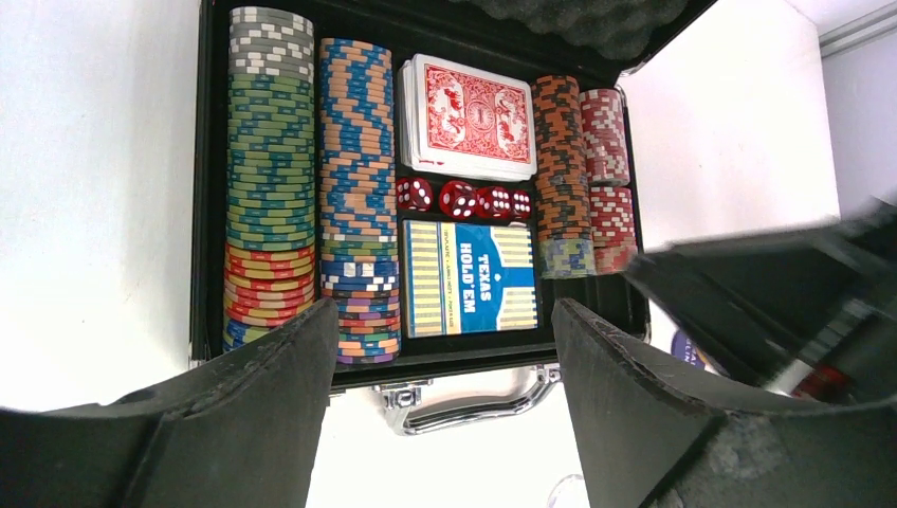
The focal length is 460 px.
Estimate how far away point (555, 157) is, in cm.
30.1
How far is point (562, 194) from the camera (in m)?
0.297
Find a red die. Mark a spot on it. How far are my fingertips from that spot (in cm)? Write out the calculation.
Where the fingertips would meet: pixel (446, 309), depth ~ 14.9 cm
Red die: pixel (459, 195), depth ~ 27.6 cm
Forward = object depth - fingertip depth = 27.6 - 14.9 = 12.7 cm
Right of the fingertips ~ 0.7 cm
Down from the fingertips ~ -5.4 cm
Total distance = sqrt(forward**2 + right**2 + down**2) = sqrt(12.7**2 + 0.7**2 + (-5.4)**2) = 13.8 cm
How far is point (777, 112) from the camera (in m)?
0.578
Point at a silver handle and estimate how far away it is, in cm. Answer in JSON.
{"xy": [400, 394], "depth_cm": 23.4}
